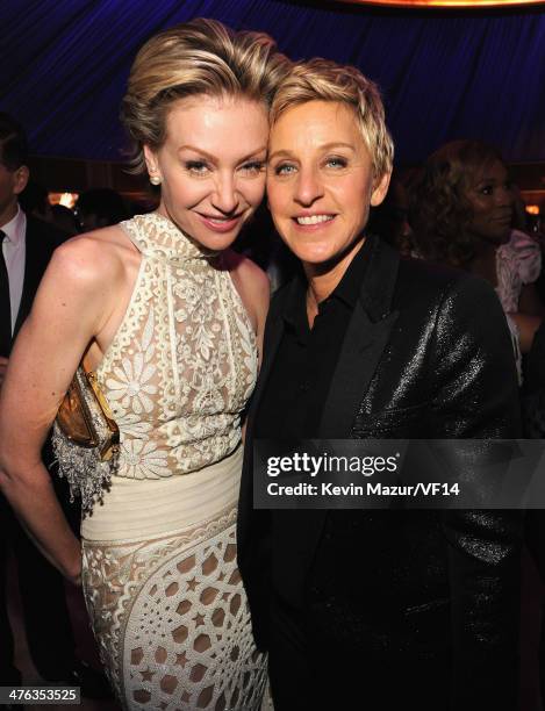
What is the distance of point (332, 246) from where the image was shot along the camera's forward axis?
4.36 feet

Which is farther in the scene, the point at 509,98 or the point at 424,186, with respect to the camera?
the point at 509,98

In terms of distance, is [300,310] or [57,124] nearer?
[300,310]

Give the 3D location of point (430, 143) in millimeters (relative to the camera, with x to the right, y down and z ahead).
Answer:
(2467, -3310, 9859)

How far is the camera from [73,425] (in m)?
1.37

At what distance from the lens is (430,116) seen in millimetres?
9727

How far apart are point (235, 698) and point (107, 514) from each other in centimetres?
53

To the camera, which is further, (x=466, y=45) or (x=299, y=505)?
(x=466, y=45)

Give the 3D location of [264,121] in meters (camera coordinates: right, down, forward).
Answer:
(-0.02, -0.50, 1.34)

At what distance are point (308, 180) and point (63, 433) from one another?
769mm

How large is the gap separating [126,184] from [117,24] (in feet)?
8.20

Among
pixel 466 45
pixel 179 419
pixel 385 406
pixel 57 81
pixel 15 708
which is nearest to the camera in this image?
pixel 385 406

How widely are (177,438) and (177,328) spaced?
242 millimetres

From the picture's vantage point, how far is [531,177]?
9016mm

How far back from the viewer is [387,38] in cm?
891

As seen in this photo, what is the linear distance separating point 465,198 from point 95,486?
5.54ft

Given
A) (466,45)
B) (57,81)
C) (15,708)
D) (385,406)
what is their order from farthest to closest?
1. (466,45)
2. (57,81)
3. (15,708)
4. (385,406)

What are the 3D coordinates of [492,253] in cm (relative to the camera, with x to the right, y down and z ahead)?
(86, -40, 248)

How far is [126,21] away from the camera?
6941 millimetres

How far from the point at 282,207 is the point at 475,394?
0.58 m

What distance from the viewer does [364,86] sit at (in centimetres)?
130

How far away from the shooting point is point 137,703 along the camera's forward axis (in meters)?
1.40

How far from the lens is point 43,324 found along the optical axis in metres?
1.24
